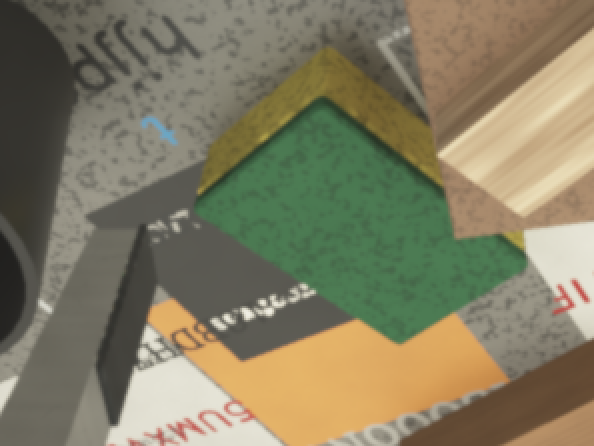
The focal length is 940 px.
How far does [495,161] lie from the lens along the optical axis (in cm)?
20.0

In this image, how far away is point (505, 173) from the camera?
0.20 m

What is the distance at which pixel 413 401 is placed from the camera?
0.39 meters

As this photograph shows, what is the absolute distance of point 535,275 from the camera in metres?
0.33

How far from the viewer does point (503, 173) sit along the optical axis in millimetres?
202

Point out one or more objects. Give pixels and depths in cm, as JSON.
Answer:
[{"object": "block", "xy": [579, 87], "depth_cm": 18.4}, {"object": "sponge", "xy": [351, 201], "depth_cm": 27.4}]

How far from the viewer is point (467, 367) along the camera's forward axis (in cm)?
37.4

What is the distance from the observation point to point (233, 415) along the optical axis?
408mm
